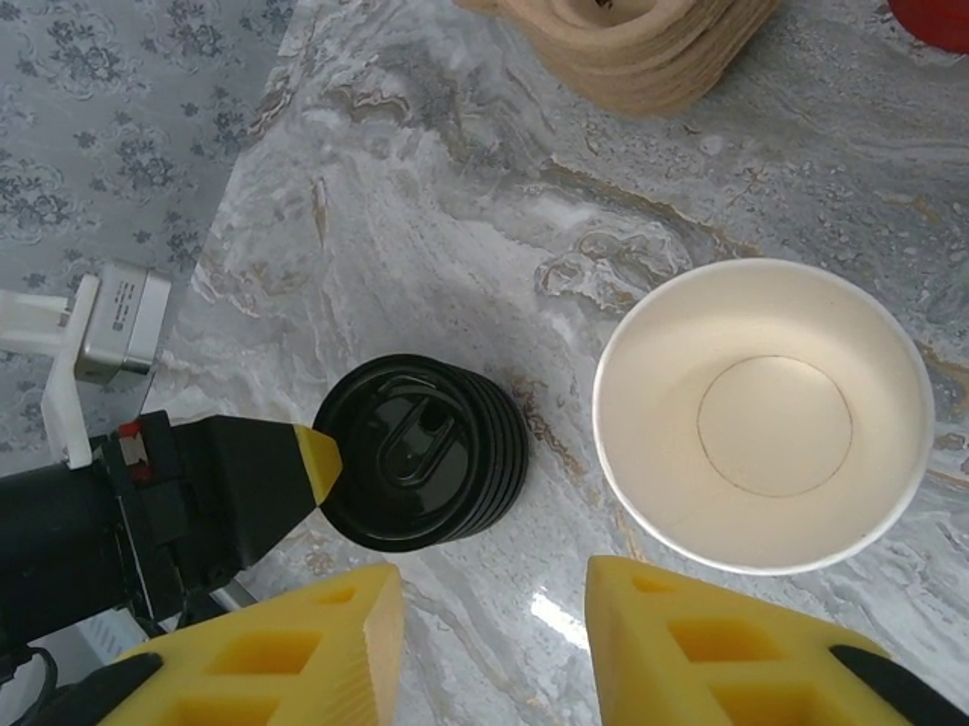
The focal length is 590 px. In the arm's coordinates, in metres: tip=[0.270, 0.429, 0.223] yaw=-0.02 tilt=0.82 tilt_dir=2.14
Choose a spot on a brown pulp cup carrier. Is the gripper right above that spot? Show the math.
Brown pulp cup carrier: at (641, 56)
Spot straight below the gripper: (654, 540)
Error right in the image: about 0.005 m, ignoring height (the point only appears left of the landing spot because of the viewpoint)
Error up in the image: about 0.169 m
Image right, in the arm's axes = (cos(yaw), sin(yaw)) = (cos(-0.02), sin(-0.02)) = (1.000, -0.020)
Image up, in the arm's axes = (-sin(yaw), cos(yaw)) = (0.020, 1.000)
Move = error right * image right + error up * image up = 0.005 * (1.000, -0.020) + 0.169 * (0.020, 1.000) = (0.008, 0.169) m
Goal = tip + move = (0.270, 0.429) + (0.008, 0.169) = (0.278, 0.598) m
Distance to move = sqrt(0.008^2 + 0.169^2) = 0.169 m
Lined up (within 0.02 m)? 0.169 >= 0.02, so no
